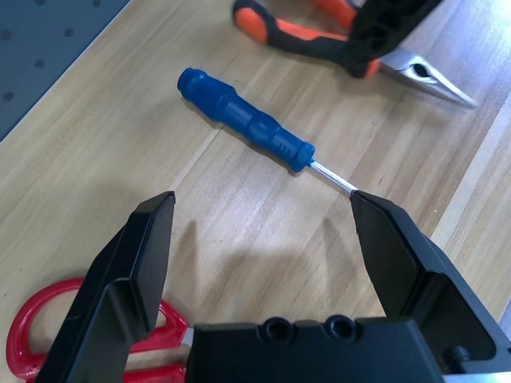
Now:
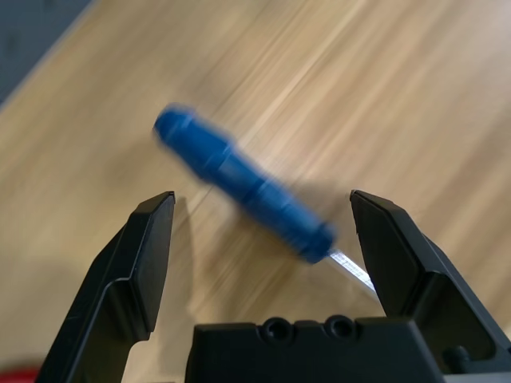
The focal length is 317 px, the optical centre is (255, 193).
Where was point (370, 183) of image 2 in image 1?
[339, 116]
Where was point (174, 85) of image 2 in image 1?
[194, 56]
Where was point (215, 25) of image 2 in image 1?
[221, 15]
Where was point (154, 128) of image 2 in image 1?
[181, 84]
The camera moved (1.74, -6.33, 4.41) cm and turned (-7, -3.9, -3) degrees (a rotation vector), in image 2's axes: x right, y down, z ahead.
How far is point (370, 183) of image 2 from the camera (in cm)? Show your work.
In image 1: (339, 116)
Lens distortion: small
Without the rotation = (339, 116) rotated by (7, 3.9, 3) degrees = (372, 77)
Disparity in y = 77 - 183 = -106 px
Pixels from centre = 77 - 193 = -116 px
Depth = (focal length × move down - pixels from centre × move ahead) / disparity = (317 × (-6.33) - (-116) × 4.41) / (-106) = (-2006.61 - (-511.56)) / (-106) = -1495.05 / (-106) = 14.1 cm
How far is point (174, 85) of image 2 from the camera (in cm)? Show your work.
In image 1: (194, 56)
Lens distortion: small
Without the rotation = (194, 56) rotated by (7, 3.9, 3) degrees = (222, 6)
Disparity in y = 6 - 85 = -79 px
Pixels from centre = 6 - 193 = -187 px
Depth = (focal length × move down - pixels from centre × move ahead) / disparity = (317 × (-6.33) - (-187) × 4.41) / (-79) = (-2006.61 - (-824.67)) / (-79) = -1181.94 / (-79) = 15.0 cm
